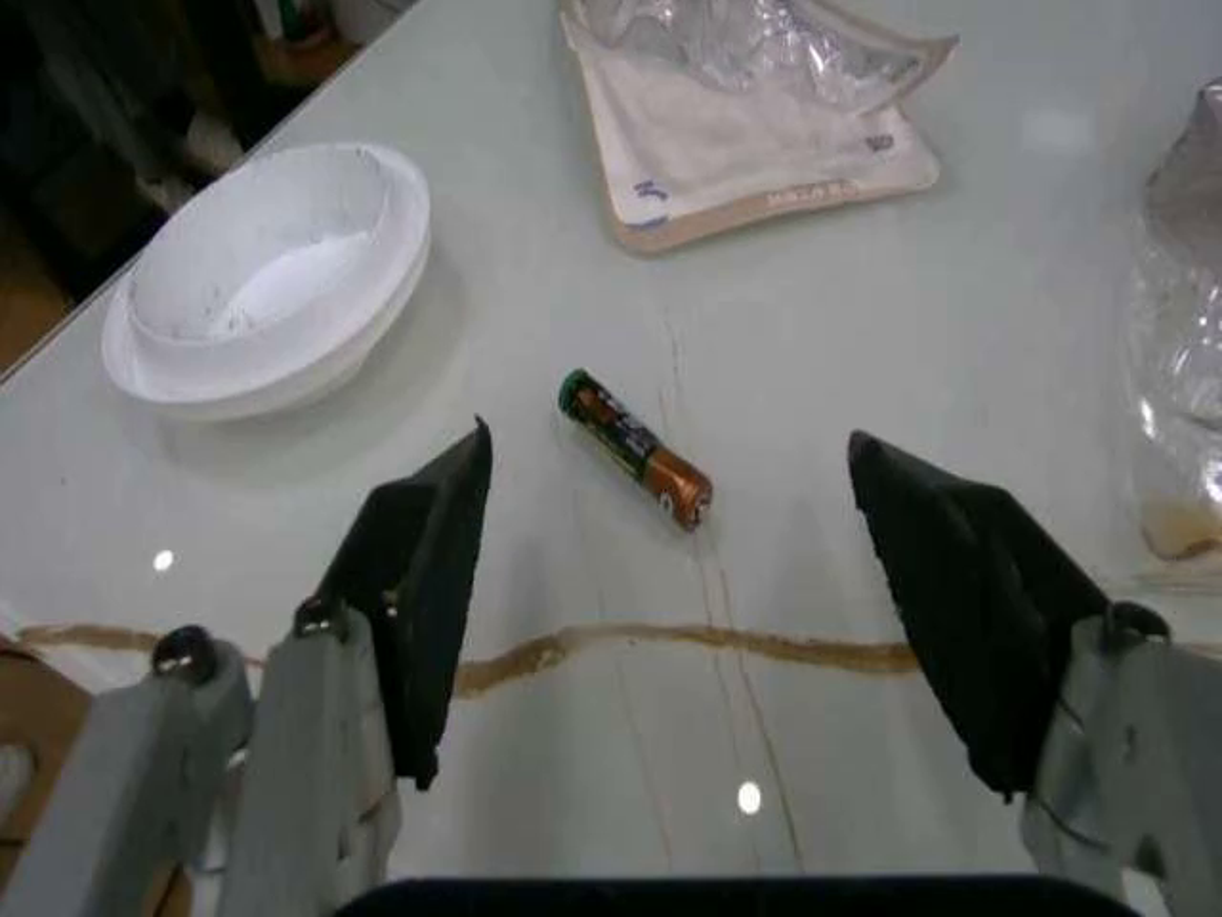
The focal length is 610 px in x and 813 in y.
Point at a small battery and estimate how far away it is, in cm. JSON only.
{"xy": [636, 447], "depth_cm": 13.7}
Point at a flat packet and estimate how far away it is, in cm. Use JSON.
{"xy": [755, 115], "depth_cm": 21.7}
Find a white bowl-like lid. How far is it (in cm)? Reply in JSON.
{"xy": [268, 277], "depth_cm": 20.2}
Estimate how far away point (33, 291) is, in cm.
153.8
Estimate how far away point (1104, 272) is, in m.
0.161
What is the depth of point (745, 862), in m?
0.102
